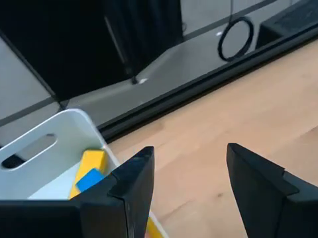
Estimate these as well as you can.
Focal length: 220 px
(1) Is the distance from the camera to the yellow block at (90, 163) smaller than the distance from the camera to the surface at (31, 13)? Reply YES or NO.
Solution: YES
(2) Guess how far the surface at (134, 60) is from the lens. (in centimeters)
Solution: ~140.1 centimeters
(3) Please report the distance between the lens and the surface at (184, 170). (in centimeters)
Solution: ~24.7 centimeters
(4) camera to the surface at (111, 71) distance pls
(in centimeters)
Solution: ~138.9 centimeters
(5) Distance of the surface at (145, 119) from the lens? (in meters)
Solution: ~0.287 meters
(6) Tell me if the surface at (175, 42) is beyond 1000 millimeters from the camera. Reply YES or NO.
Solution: YES
